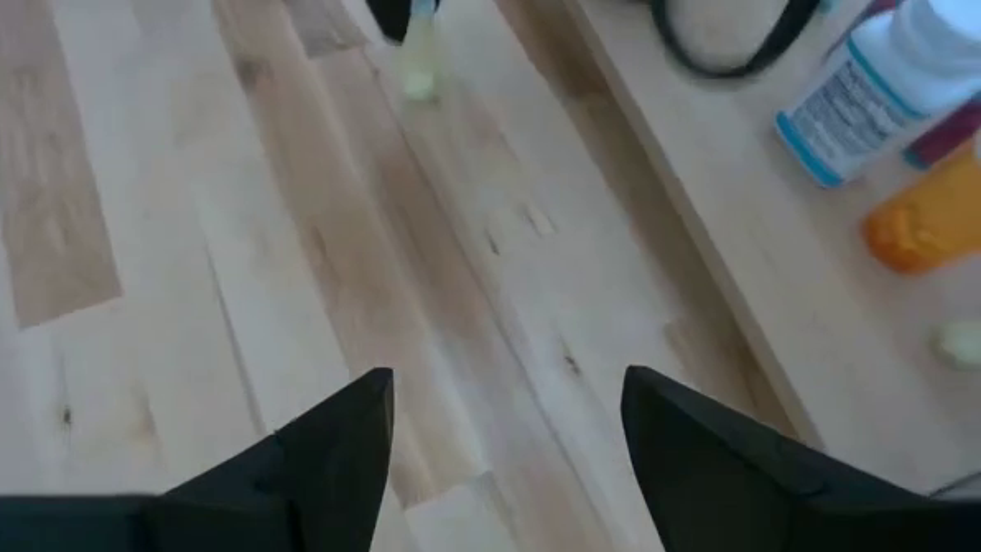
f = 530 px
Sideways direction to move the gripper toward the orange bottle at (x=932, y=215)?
right
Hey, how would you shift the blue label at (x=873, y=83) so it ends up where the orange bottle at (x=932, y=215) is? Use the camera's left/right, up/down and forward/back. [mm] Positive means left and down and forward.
(-31, +55, +6)
